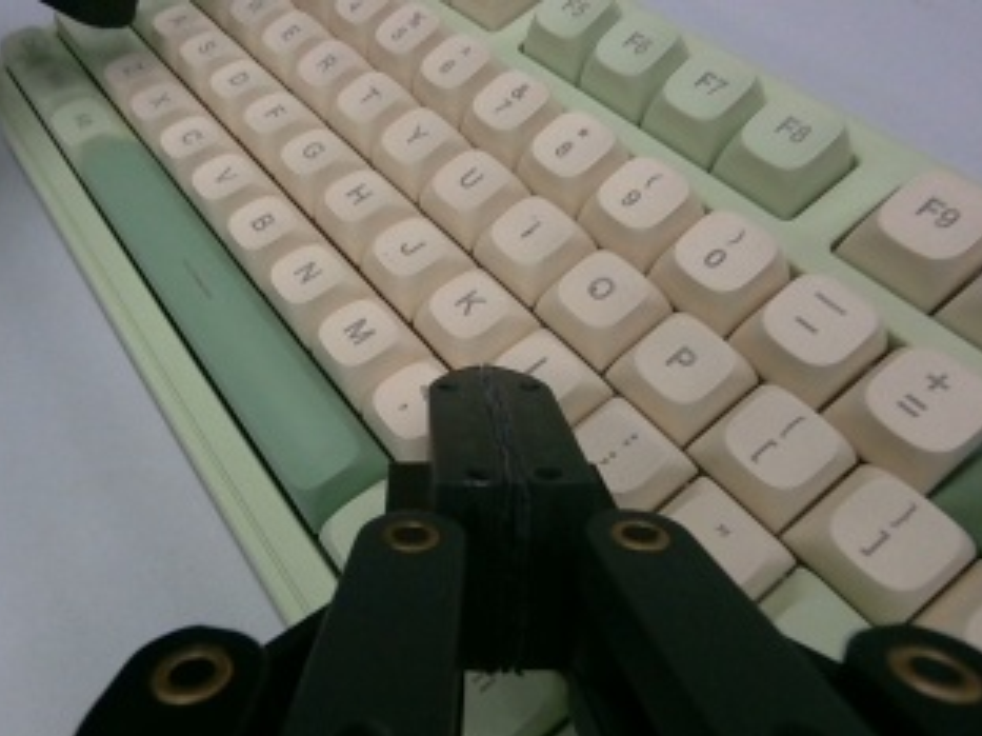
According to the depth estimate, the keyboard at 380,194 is 144 mm from the camera.
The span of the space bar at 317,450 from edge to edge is 17 mm.
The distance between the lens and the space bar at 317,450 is 119 mm.
